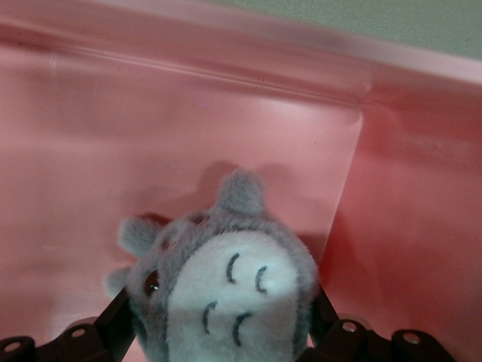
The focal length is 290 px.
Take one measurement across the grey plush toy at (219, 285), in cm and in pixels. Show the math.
True span ≈ 8.5 cm
Edges: (133, 324), (305, 247)
Span in pixels = √((305 - 133)² + (324 - 247)²) = 188 px
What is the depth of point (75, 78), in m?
0.14
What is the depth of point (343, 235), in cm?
16.0
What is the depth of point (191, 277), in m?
0.12
